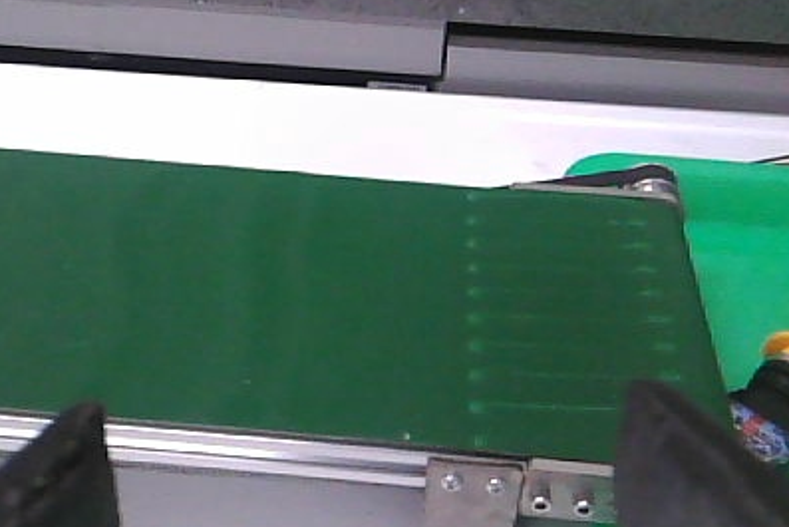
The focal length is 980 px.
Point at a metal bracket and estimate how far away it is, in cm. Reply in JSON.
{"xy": [470, 496], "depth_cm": 35.6}
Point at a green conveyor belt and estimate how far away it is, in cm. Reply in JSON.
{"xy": [324, 307], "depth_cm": 40.0}
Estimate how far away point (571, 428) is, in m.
0.356
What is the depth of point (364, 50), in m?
0.637
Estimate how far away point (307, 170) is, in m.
0.579
